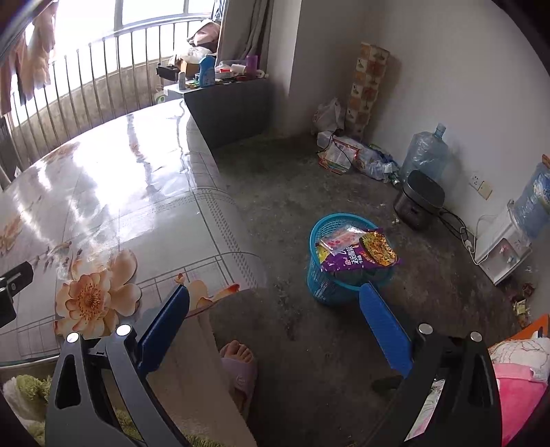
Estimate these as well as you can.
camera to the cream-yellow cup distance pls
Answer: I can't see the cream-yellow cup here.
how far away is the blue plastic basket located at (321, 287) from point (413, 162)
Answer: 39.8 inches.
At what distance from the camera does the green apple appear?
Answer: I can't find the green apple in this picture.
